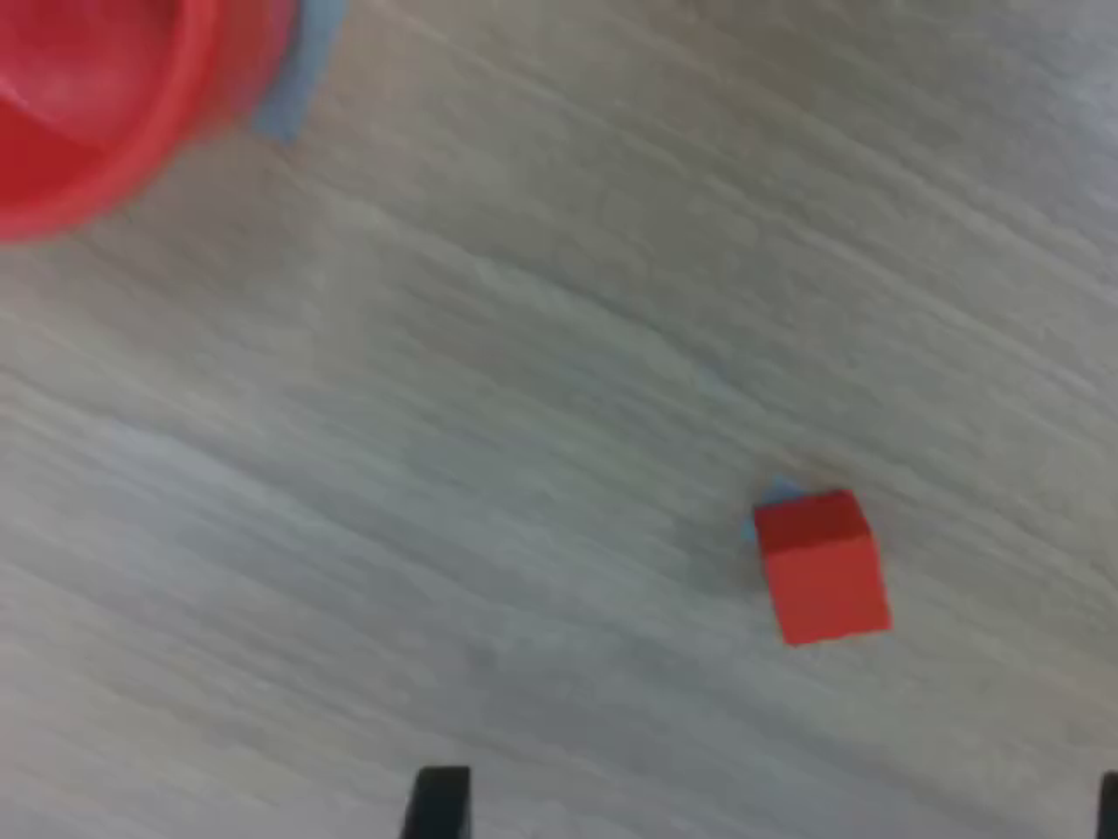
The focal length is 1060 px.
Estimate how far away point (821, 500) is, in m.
0.26
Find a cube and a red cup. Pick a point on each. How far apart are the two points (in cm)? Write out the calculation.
Cube: at (816, 542), depth ≈ 24.6 cm
Red cup: at (110, 83), depth ≈ 23.7 cm
Offset across the image ≈ 18.8 cm
Depth offset = 24.6 − 23.7 = 0.9 cm
Straight-line distance = √(offset across the image² + depth offset²) = √(18.8² + 0.9²) = 18.8 cm
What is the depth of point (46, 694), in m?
0.30
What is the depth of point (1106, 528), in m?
0.27
